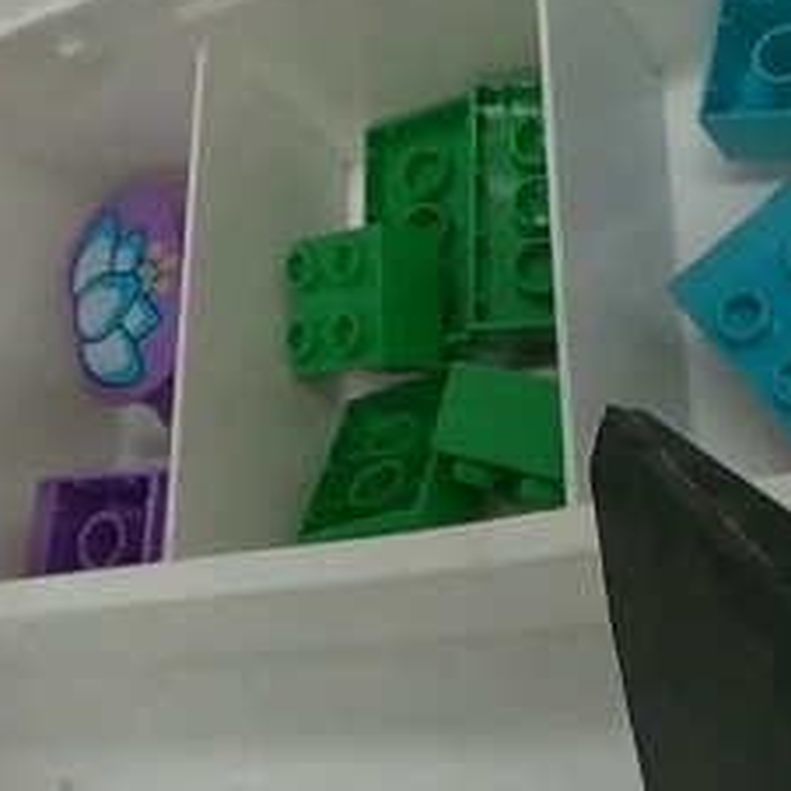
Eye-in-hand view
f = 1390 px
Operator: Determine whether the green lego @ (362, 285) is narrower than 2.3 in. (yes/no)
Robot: yes
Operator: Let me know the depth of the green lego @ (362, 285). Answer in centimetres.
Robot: It's about 30.7 cm away.
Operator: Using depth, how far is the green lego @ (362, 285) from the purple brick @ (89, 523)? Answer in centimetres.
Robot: Roughly 8.2 cm.
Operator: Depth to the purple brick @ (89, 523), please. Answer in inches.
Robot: I'd estimate 12.3 in.
